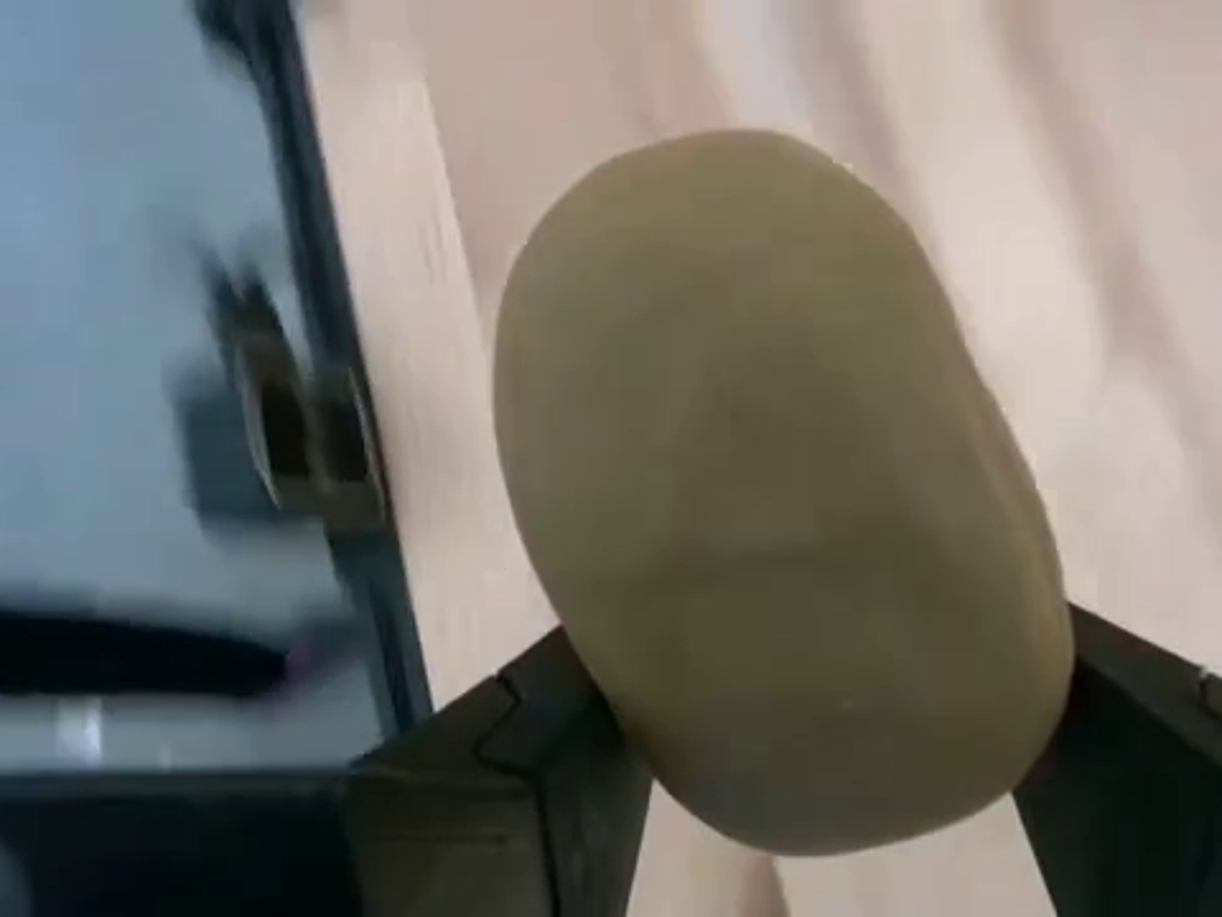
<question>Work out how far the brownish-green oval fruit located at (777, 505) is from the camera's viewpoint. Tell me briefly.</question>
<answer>It's roughly 2.7 inches from the lens.</answer>
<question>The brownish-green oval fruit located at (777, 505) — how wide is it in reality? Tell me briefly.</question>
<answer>1.7 inches or so.</answer>
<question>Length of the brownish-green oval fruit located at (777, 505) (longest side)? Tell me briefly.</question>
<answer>2.6 inches, roughly.</answer>
